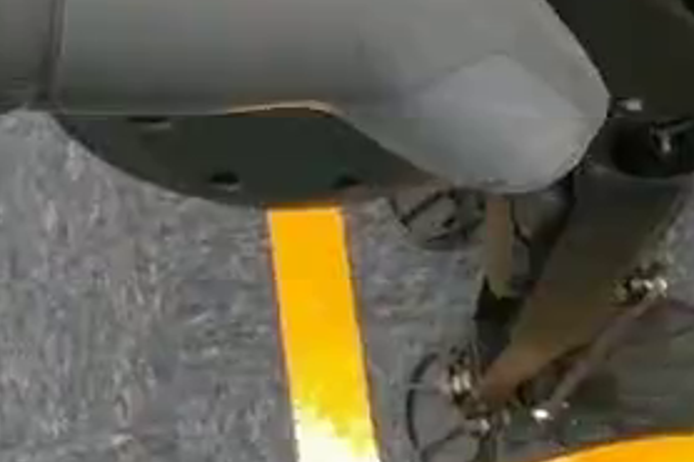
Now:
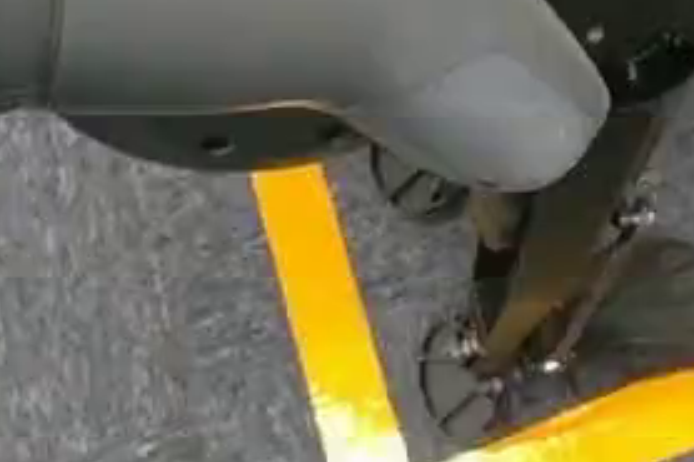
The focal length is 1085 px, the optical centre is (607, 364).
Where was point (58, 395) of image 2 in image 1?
[36, 372]
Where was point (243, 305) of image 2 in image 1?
[236, 307]
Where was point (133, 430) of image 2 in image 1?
[107, 419]
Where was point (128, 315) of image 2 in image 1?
[119, 301]
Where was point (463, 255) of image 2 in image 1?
[466, 289]
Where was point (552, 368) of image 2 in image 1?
[542, 416]
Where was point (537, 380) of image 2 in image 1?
[526, 426]
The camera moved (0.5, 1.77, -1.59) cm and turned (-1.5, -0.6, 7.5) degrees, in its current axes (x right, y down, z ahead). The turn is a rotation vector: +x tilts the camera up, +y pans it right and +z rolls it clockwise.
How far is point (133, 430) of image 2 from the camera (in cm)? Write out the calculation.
Same point in image 1: (107, 419)
Lens distortion: small
Corrected for the turn = (107, 419) rotated by (1.5, 0.6, -7.5) degrees = (131, 454)
Shift in y = 454 - 430 = 24 px
Pixels from centre = 454 - 364 = 90 px
Depth = (focal length * move down - pixels from centre * move ahead) / shift = (1085 * 1.77 - 90 * (-1.59)) / 24 = (1920.45 - (-143.1)) / 24 = 2063.55 / 24 = 86.0 cm
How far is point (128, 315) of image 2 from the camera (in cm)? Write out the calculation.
Same point in image 1: (119, 301)
Lens distortion: small
Corrected for the turn = (119, 301) rotated by (1.5, 0.6, -7.5) degrees = (126, 336)
Shift in y = 336 - 315 = 21 px
Pixels from centre = 336 - 364 = -28 px
Depth = (focal length * move down - pixels from centre * move ahead) / shift = (1085 * 1.77 - (-28) * (-1.59)) / 21 = (1920.45 - 44.52) / 21 = 1875.93 / 21 = 89.3 cm
